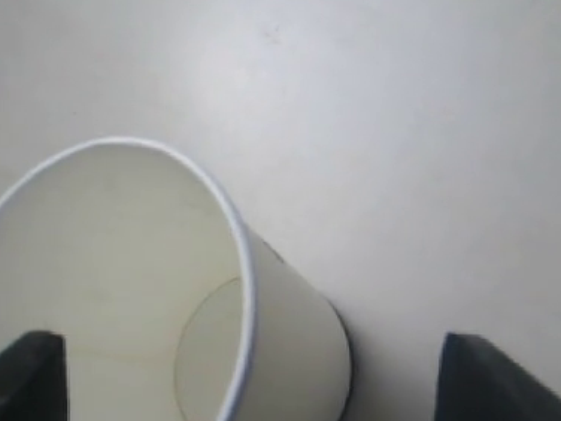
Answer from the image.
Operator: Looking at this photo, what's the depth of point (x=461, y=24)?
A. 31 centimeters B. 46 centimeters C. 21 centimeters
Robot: C. 21 centimeters
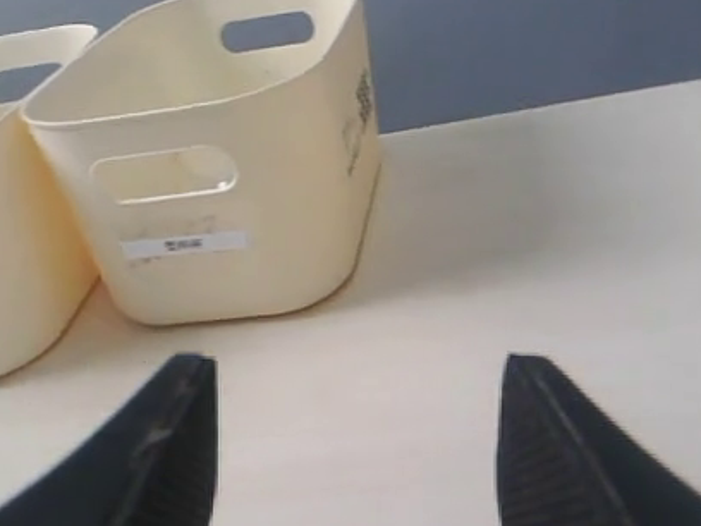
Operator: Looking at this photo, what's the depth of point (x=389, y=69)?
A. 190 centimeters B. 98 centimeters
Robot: B. 98 centimeters
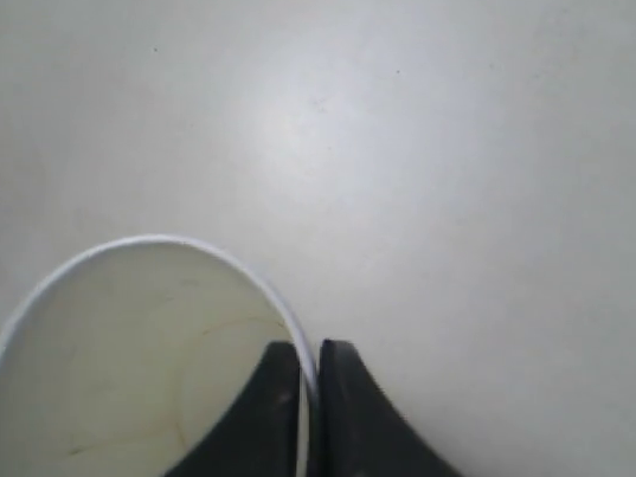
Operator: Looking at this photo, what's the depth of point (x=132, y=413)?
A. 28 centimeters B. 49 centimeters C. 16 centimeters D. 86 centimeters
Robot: C. 16 centimeters
